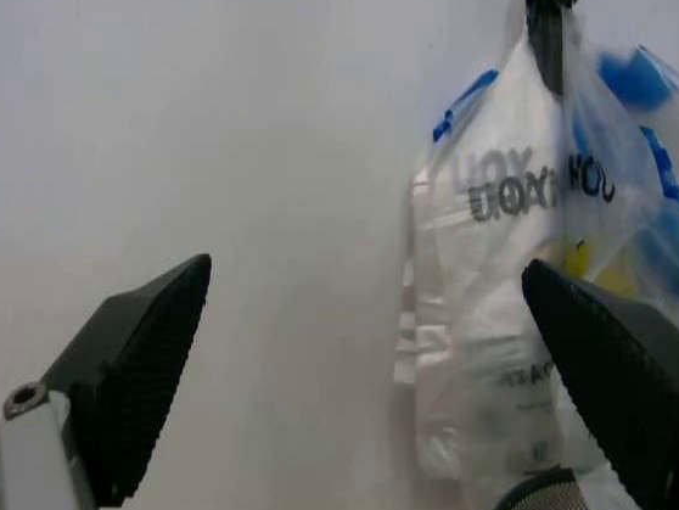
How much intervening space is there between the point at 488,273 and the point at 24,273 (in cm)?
48.7

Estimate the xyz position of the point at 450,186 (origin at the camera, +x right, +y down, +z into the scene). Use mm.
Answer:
(119, -55, 425)

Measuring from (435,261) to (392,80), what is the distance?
154mm

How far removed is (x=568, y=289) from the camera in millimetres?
102

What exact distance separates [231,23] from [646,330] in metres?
0.402

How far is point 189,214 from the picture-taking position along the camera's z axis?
1.373 ft

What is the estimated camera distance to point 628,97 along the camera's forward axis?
0.445 metres

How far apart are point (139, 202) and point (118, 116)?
0.220ft

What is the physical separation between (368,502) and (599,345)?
473 mm

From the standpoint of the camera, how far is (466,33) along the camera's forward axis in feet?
1.424

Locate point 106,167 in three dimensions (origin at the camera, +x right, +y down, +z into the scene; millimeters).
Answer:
(-240, -68, 398)

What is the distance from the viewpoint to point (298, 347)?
460 mm

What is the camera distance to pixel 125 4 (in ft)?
1.241

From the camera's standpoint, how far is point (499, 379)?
0.410 metres

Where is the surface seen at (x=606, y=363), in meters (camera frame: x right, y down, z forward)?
(0.061, 0.019, 0.090)

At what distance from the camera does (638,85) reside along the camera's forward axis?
438 mm

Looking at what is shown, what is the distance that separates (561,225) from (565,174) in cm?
3.9

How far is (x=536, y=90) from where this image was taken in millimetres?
413
